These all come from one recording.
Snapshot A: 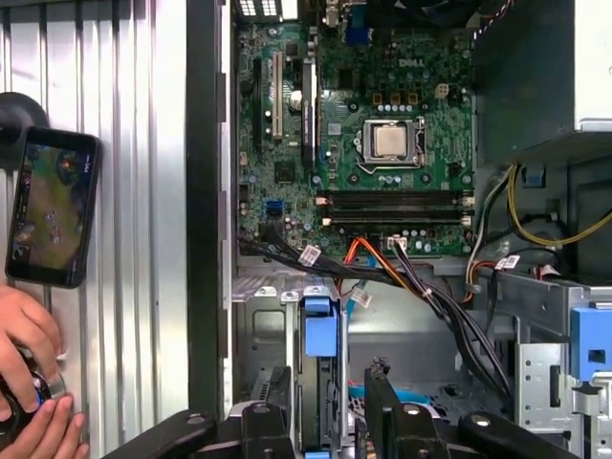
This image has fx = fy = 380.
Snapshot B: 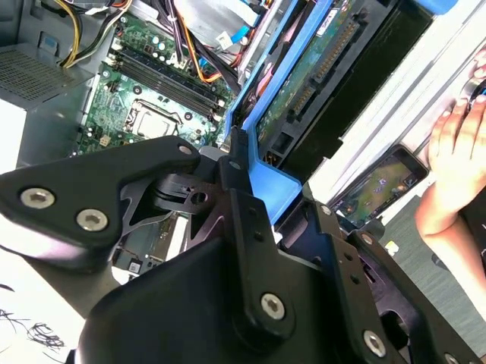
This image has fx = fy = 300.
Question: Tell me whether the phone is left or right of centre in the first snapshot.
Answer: Left

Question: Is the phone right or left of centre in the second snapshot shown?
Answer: Right

